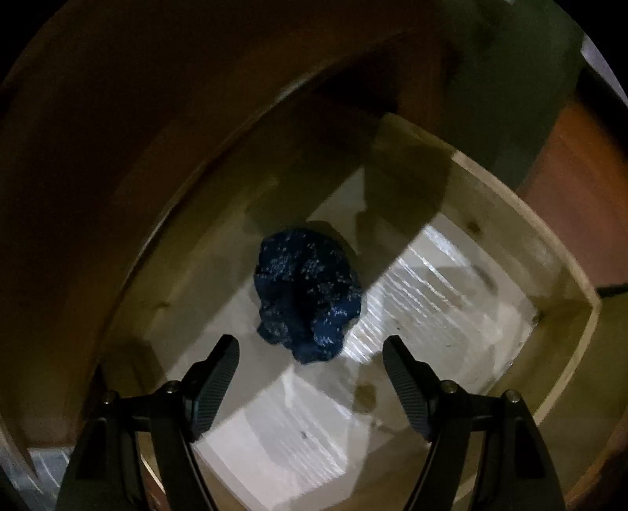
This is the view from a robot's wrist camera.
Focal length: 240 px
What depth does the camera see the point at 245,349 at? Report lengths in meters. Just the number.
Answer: 0.199
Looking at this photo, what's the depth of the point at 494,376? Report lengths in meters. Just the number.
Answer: 0.129
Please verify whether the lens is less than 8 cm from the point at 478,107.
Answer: nope
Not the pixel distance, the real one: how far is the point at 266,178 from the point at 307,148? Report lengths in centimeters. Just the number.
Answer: 5.3
